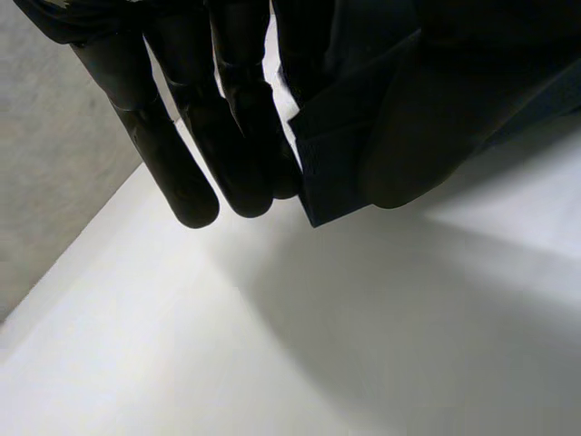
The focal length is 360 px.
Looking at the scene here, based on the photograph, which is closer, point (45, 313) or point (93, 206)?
point (45, 313)

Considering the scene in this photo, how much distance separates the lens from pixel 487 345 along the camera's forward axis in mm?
166

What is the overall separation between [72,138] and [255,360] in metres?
0.448

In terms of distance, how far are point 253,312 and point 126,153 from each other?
1.341ft

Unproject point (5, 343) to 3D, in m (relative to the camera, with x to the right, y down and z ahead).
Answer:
(-0.352, 0.151, 0.435)

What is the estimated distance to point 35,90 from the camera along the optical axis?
1.517ft

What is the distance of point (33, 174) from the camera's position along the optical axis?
0.484 metres

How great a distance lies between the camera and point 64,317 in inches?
14.55

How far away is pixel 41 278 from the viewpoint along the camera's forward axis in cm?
51.0

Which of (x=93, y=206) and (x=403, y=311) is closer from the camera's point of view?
(x=403, y=311)

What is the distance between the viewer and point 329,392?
0.186m

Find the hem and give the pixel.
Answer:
[329, 173]

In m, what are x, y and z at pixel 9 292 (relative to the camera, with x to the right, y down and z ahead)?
(-0.404, 0.103, 0.506)

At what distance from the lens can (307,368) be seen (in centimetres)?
19.9

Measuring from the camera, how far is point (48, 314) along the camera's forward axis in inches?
15.83

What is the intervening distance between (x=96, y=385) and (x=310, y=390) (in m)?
0.189

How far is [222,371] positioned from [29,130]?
447 millimetres
